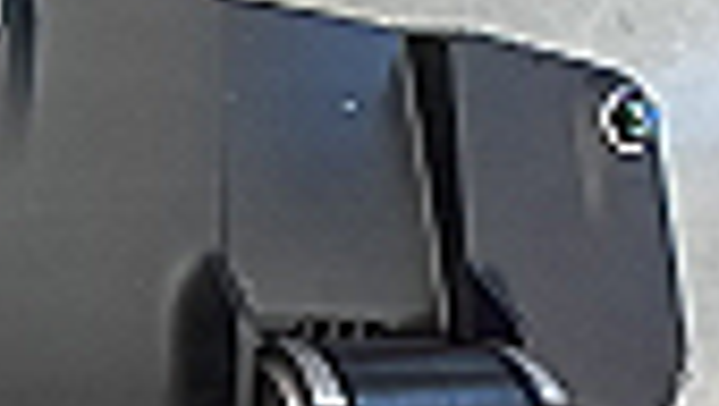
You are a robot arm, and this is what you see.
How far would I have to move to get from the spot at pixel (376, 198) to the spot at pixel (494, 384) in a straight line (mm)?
176

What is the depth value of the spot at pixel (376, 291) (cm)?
56.8

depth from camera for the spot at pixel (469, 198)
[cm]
59.6

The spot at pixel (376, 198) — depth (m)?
0.590

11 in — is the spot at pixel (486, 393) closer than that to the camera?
no

